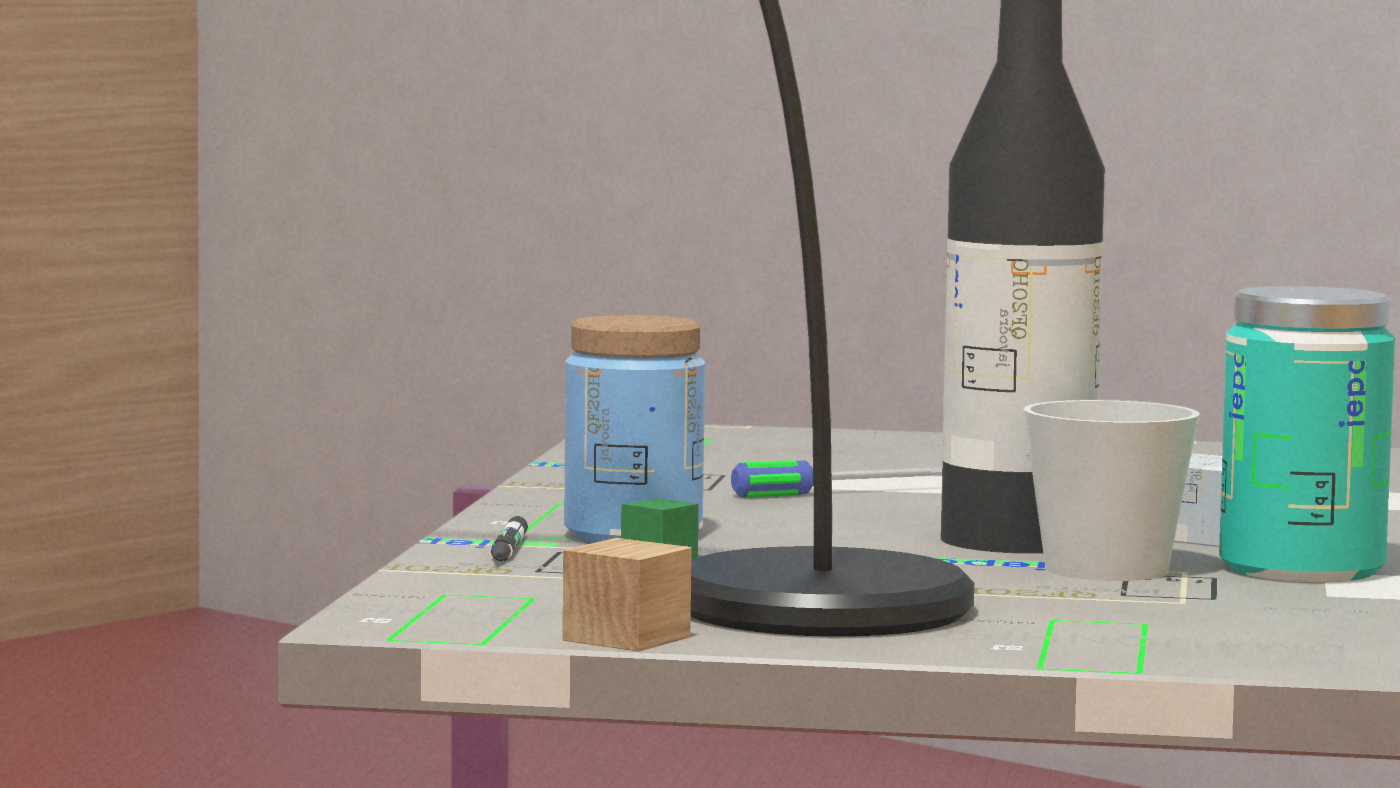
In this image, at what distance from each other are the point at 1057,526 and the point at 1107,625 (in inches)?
4.85

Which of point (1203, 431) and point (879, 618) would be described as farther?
point (1203, 431)

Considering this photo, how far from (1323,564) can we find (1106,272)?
268.7 cm

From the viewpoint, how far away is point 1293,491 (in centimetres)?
161.9

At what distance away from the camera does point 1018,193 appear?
1676 millimetres

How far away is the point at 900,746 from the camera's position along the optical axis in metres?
4.52

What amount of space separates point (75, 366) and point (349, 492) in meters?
0.45

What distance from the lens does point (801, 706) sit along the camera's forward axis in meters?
1.43

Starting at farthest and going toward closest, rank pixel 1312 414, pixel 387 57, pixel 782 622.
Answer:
pixel 387 57 → pixel 1312 414 → pixel 782 622

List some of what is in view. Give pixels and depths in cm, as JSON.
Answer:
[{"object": "jar", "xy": [1307, 434], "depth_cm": 161.4}, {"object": "pen", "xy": [509, 538], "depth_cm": 166.0}]

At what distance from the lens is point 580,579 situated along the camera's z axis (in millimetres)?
1453

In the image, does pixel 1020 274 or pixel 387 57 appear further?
pixel 387 57

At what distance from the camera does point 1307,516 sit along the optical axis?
161.9 centimetres

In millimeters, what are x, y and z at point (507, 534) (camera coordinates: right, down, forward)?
(-92, 67, 1667)

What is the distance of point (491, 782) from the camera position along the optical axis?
159.27 inches

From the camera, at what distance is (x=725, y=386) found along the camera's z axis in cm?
469.9

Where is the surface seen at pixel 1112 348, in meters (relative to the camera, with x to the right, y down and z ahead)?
(0.508, -0.056, 4.294)

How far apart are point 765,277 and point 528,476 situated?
8.943ft
